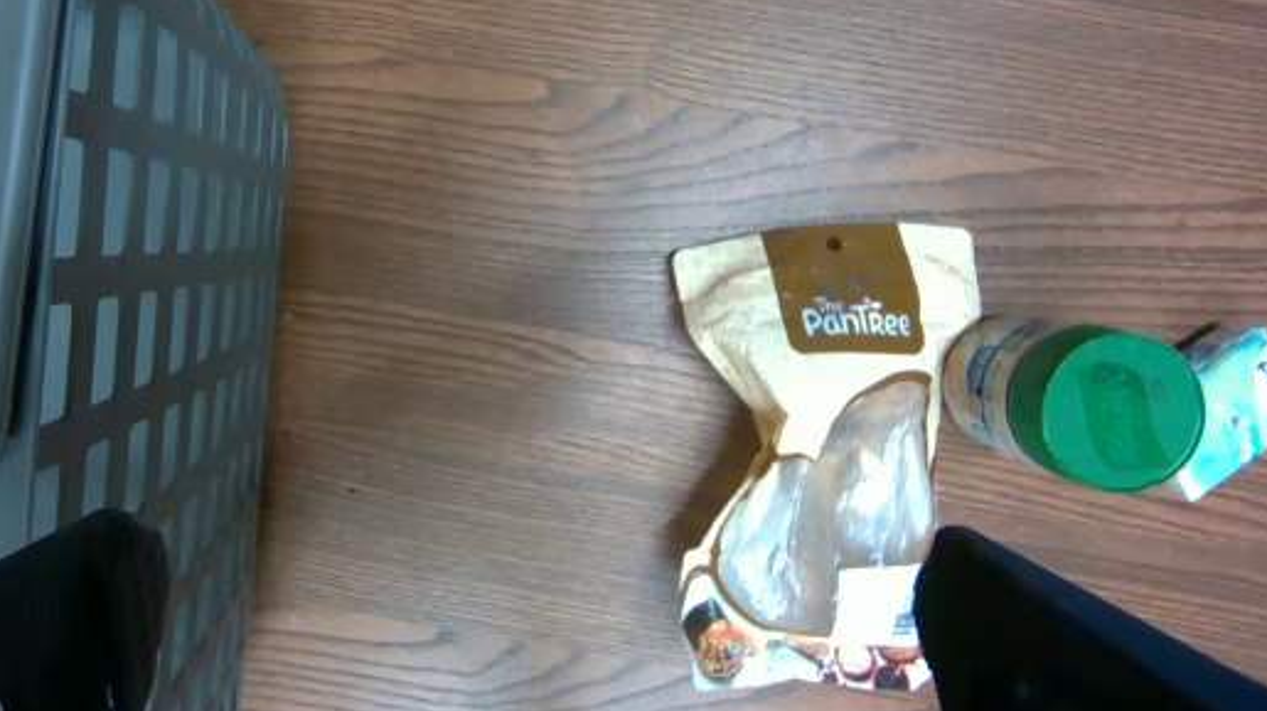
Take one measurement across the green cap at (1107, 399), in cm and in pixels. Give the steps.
Physical size ≈ 6.3 cm
Opposite edges: (1087, 483), (1125, 332)
Size in the image = √((1125 - 1087)² + (483 - 332)²) = 156 px
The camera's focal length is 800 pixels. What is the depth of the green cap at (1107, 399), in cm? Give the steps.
Distance = focal length × physical size / size in the image = 800 × 6.3 / 156 = 32.3 cm
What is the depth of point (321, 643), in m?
0.41
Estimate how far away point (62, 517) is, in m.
0.16
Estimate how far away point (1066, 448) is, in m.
0.32
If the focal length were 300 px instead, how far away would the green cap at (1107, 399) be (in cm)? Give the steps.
Distance = focal length × physical size / size in the image = 300 × 6.3 / 156 = 12.1 cm
